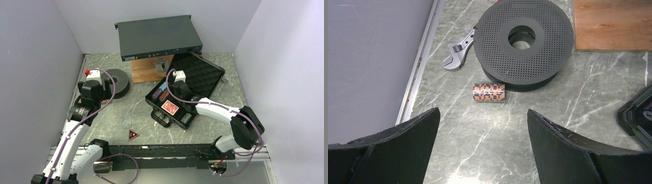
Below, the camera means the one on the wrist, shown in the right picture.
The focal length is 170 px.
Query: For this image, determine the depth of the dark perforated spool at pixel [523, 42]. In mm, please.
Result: 399 millimeters
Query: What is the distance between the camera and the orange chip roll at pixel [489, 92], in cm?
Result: 34.5 centimeters
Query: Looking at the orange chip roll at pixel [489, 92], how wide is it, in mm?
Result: 39 millimeters
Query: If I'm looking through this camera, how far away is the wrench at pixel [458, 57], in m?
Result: 0.400 meters
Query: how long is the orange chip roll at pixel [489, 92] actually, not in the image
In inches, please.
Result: 2.7 inches
